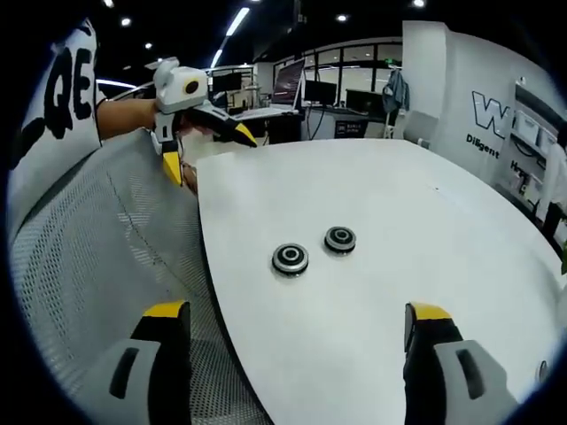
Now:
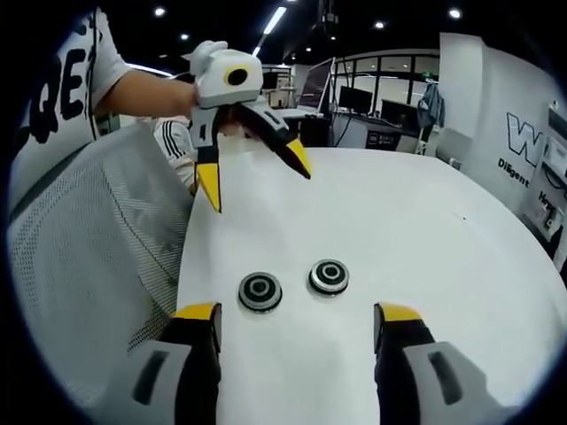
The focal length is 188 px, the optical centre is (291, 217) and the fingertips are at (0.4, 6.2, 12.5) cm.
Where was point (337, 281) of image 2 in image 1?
[347, 241]
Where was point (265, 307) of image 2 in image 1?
[299, 270]
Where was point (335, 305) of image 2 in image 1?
[349, 262]
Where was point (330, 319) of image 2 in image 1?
[349, 270]
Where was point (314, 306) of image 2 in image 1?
[332, 264]
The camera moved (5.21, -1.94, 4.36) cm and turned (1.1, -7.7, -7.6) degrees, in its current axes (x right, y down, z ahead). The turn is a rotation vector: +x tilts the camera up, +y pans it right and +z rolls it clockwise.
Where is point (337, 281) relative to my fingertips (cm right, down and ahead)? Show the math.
Match in image 1: (347, 241)
Lens distortion: small
Corrected for the turn = (347, 241) rotated by (-1.1, 7.7, 7.6) degrees = (372, 255)
Parallax in x = 372 - 337 = 35 px
Pixels from centre = 372 - 291 = 81 px
Depth = (focal length × move right - pixels from centre × move ahead) / parallax = (188 × 5.21 - 81 × 4.36) / 35 = (979.48 - 353.16) / 35 = 626.32 / 35 = 17.9 cm
Right of the camera ≈ 4.6 cm
Down from the camera ≈ 6.5 cm
Offset = (right, down, depth) - fingertips = (4.6, 6.5, 17.9) - (0.4, 6.2, 12.5) = (4.2, 0.3, 5.4) cm
If I closed now, would that point be between the fingertips? no
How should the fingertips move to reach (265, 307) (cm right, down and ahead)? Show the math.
Match in image 1: (299, 270)
Lens distortion: small
Corrected for the turn = (299, 270) rotated by (-1.1, 7.7, 7.6) degrees = (317, 277)
Parallax in x = 317 - 265 = 52 px
Pixels from centre = 317 - 291 = 26 px
Depth = (focal length × move right - pixels from centre × move ahead) / parallax = (188 × 5.21 - 26 × 4.36) / 52 = (979.48 - 113.36) / 52 = 866.12 / 52 = 16.7 cm
Right of the camera ≈ -2.5 cm
Down from the camera ≈ 8.8 cm
Offset = (right, down, depth) - fingertips = (-2.5, 8.8, 16.7) - (0.4, 6.2, 12.5) = (-2.9, 2.6, 4.2) cm
If I closed now, would that point be between the fingertips? no
